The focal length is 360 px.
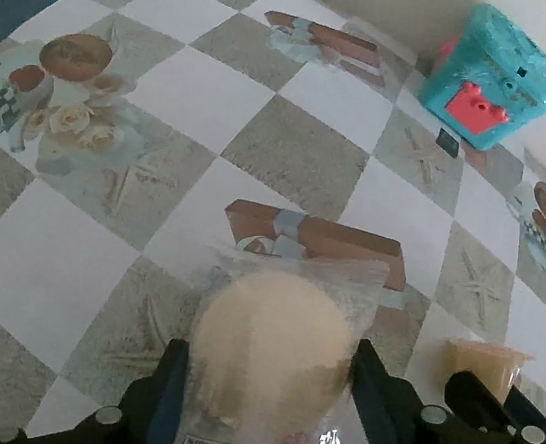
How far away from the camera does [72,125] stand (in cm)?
15.5

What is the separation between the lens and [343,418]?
0.445 feet

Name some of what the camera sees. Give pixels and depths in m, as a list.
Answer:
- pale round bun (274,339): 0.107 m

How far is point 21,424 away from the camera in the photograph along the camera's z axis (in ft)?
0.315

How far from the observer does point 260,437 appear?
0.097 metres

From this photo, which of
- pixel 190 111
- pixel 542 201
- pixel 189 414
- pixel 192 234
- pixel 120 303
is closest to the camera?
pixel 189 414

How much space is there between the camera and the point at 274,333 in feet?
0.354

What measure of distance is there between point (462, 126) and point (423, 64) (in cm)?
7.7

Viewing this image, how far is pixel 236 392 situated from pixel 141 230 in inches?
3.12

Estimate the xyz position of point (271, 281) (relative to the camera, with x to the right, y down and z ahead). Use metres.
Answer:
(0.000, 0.020, 0.117)

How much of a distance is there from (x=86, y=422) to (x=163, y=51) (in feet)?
0.652

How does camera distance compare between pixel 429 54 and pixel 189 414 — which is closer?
pixel 189 414

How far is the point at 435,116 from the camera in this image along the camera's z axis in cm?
24.4

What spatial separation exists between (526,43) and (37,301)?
0.324 m

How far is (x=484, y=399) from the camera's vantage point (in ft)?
0.387

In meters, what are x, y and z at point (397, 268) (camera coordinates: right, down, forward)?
(0.065, 0.023, 0.175)

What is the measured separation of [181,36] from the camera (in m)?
0.202

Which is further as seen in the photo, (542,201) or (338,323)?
(542,201)
